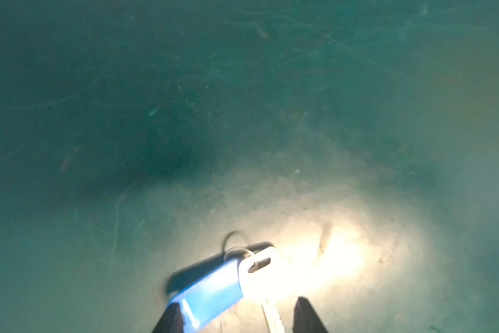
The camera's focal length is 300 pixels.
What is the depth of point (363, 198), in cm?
16.9
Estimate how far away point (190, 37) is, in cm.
14.5
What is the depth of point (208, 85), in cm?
14.8
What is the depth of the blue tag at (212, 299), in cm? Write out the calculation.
Physical size ≈ 2.0 cm
Opposite edges: (199, 280), (222, 312)
Apparent size = √((222 − 199)² + (312 − 280)²) = 39 px
Distance from the camera = focal length × physical size / apparent size = 300 × 2.0 / 39 = 15.4 cm
